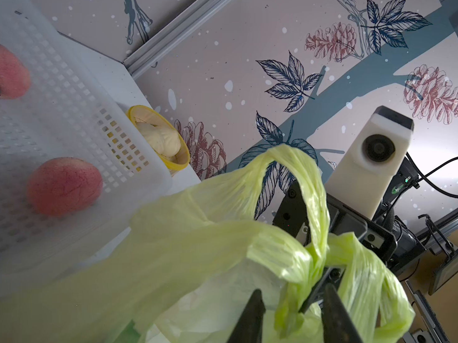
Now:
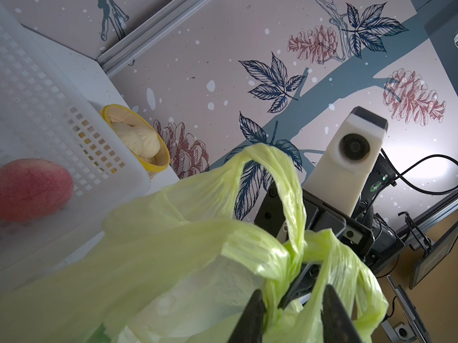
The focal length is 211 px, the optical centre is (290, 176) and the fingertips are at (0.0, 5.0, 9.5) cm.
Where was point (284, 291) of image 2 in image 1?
[306, 295]
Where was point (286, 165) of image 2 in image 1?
[310, 168]
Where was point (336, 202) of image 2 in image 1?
[358, 205]
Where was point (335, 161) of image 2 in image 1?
[357, 162]
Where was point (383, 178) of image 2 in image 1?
[406, 180]
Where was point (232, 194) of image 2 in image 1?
[254, 196]
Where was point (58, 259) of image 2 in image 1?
[90, 253]
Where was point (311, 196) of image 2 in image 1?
[332, 198]
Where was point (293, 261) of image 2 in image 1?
[316, 265]
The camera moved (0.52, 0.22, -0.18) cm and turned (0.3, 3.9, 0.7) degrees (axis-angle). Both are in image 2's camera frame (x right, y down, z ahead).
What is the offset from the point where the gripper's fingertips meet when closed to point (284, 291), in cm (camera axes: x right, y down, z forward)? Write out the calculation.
Match in image 1: (306, 295)
Lens distortion: small
With the camera's turn undone = (306, 295) rotated by (-0.3, -3.9, -0.7) degrees = (293, 296)
Shift in x = 293 − 284 = 9 px, too small to triangulate
Estimated depth ≈ 10.4 cm
Right of the camera ≈ -0.3 cm
Down from the camera ≈ 5.3 cm
Offset = (right, down, depth) − fingertips = (-0.3, 5.3, 10.4) − (0.0, 5.0, 9.5) = (-0.3, 0.3, 0.9) cm
Is that point where the fingertips would close? maybe
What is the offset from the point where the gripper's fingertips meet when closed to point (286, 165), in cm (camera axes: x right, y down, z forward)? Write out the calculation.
Match in image 1: (310, 168)
Lens distortion: small
With the camera's turn undone = (310, 168) rotated by (-0.3, -3.9, -0.7) degrees = (295, 169)
Shift in x = 295 − 286 = 9 px, too small to triangulate
Estimated depth ≈ 10.9 cm
Right of the camera = (x − centre x) × depth ÷ focal length = (286 − 290) × 10.9 ÷ 211 = -0.2 cm
Down from the camera = (y − centre y) × depth ÷ focal length = (165 − 176) × 10.9 ÷ 211 = -0.6 cm
Offset = (right, down, depth) − fingertips = (-0.2, -0.6, 10.9) − (0.0, 5.0, 9.5) = (-0.2, -5.6, 1.4) cm
Is that point where the fingertips would close? no
